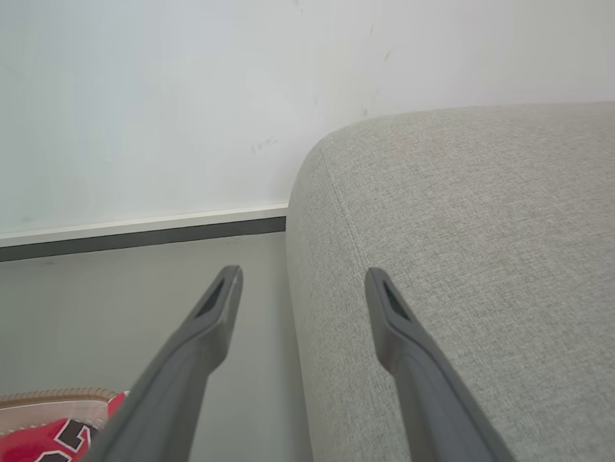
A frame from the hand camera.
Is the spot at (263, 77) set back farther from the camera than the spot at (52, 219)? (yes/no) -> No
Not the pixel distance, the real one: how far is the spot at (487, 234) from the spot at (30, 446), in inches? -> Roughly 18.2 inches
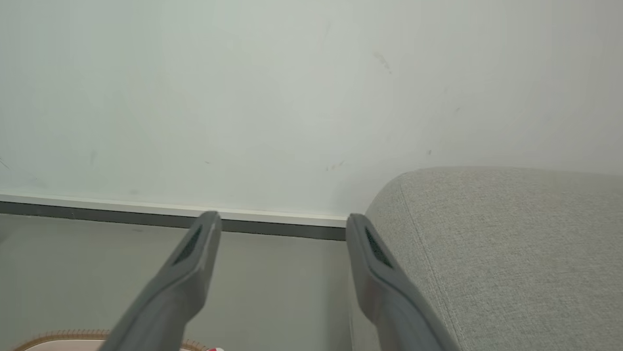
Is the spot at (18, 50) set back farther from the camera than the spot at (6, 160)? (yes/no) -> No
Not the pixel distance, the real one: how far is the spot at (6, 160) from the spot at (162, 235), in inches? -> Roughly 16.9 inches
